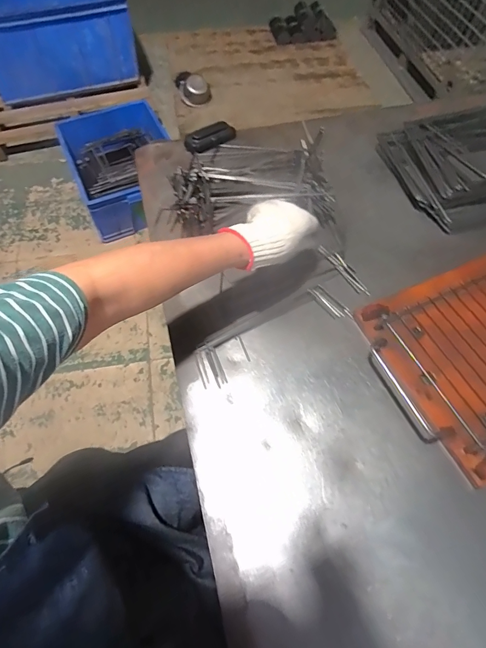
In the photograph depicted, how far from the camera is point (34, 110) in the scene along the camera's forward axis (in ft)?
5.491

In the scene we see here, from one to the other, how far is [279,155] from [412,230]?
274mm

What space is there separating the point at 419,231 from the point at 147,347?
36.71 inches

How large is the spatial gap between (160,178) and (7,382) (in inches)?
21.14

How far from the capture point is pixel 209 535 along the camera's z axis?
0.448 metres

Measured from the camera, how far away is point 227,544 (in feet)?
1.440

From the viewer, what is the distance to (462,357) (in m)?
0.535

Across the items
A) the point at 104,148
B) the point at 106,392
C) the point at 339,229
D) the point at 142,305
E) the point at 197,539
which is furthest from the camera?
the point at 104,148

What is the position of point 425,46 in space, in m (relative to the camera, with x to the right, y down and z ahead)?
(0.886, -1.355, 1.790)

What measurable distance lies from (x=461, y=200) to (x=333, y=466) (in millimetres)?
497

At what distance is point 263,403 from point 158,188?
43.7cm

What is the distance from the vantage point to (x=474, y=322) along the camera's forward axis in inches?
22.03

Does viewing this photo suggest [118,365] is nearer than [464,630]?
No

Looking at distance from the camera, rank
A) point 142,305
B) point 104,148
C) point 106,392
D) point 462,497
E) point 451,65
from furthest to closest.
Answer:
point 451,65, point 104,148, point 106,392, point 462,497, point 142,305

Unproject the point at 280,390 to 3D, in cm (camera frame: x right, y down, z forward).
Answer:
(4.9, 8.6, 51.8)

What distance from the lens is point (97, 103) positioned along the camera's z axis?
1690mm

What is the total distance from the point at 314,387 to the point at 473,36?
1982 millimetres

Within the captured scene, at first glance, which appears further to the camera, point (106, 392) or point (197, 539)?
point (106, 392)

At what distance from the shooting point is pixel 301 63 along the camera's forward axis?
6.408 ft

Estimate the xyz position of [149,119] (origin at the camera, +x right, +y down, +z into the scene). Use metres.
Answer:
(-0.427, -0.935, 1.619)

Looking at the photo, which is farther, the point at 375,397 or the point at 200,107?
the point at 200,107

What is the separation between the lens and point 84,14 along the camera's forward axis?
1.508 m

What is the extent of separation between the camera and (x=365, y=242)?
622mm
